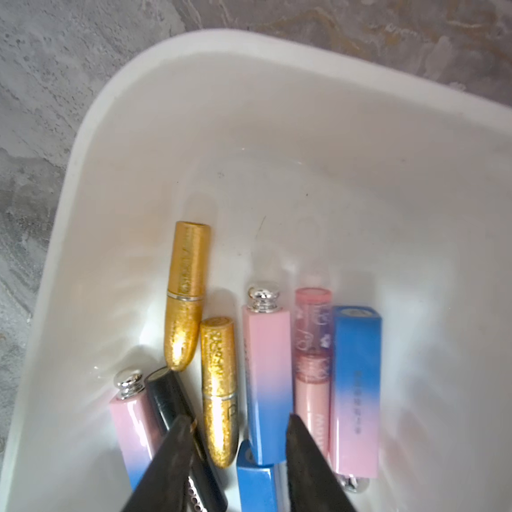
Question: How much lateral travel brings the tool tip in line with the blue-ended lipstick at pixel (x=258, y=490) in cm? Digits only. Use signs: + is left.
Answer: -0.8

Question: Along the hand's up/down axis, how far is the blue-ended lipstick at pixel (x=258, y=490) from the gripper's pointing line in cm? Digits only. Use signs: + is up.
Answer: -7.1

Question: How far must the arm move sideways so the gripper is aligned with the black tube at pixel (x=205, y=485) in cm? Digits only. Use signs: + is left.
Answer: 1.8

Question: The black tube at pixel (x=205, y=485) relative to the end effector axis, up/down, as seen from the wrist camera in cm? Digits only. Positive means up.
Answer: -7.0

Question: Robot self-check: advance 5 centimeters in gripper direction; still short of the black tube at pixel (x=205, y=485)?
Answer: No

Question: Tell me the distance between the camera and the blue-ended lipstick at pixel (x=258, y=490). Report lengths in cm. Digits only.
Answer: 14.7

